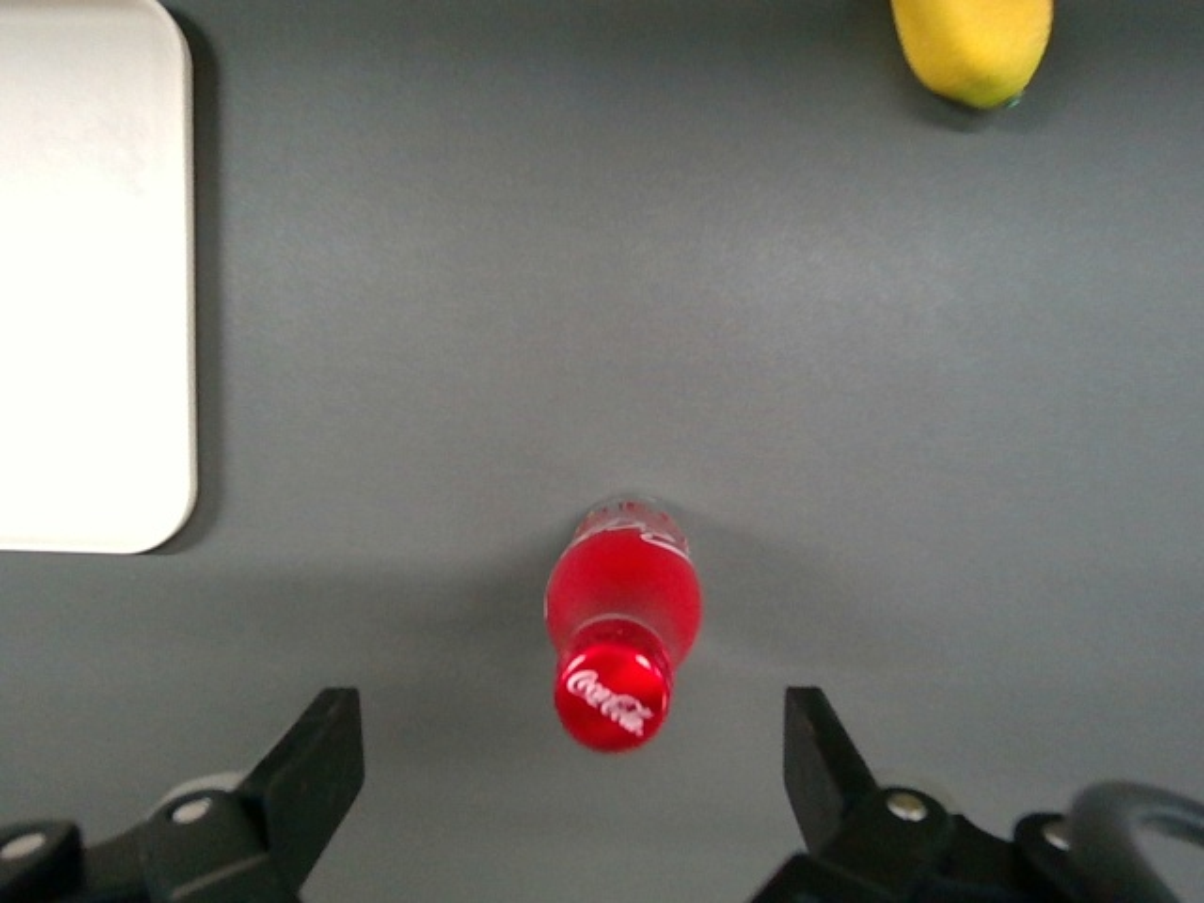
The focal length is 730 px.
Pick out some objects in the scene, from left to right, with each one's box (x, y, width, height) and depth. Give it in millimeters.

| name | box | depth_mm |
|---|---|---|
| white cutting board | [0, 0, 196, 553] | 348 |
| red coca-cola bottle | [546, 497, 156, 255] | 172 |
| yellow lemon | [892, 0, 162, 109] | 293 |

